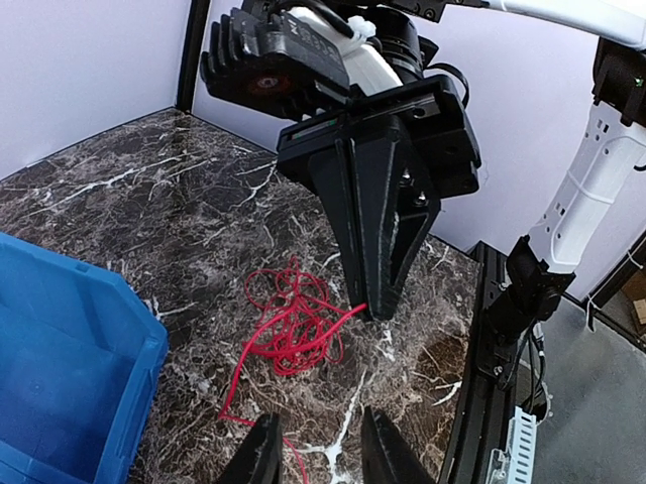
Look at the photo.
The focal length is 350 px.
- I'm checking: the point at 529,402 further than 8 inches from the camera? Format: JSON
- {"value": true}
- How far into the scene is the point at 573,206, counting from the camera? Use inches. No need to be exact. Format: JSON
- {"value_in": 11}
- What depth does the camera see the point at 378,142 at? Use inches. No need to be exact. Format: JSON
- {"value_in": 6}
- From where this photo was taken, how far away is the point at 113,69? Use inches. No need to be exact. Format: JSON
- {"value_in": 20}
- distance camera the point at 100,50
Use inches. No need to be exact. Format: JSON
- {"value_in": 18}
- Along the viewing direction, how far away is the point at 554,132? Use inches. No need to be exact. Format: JSON
- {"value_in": 18}
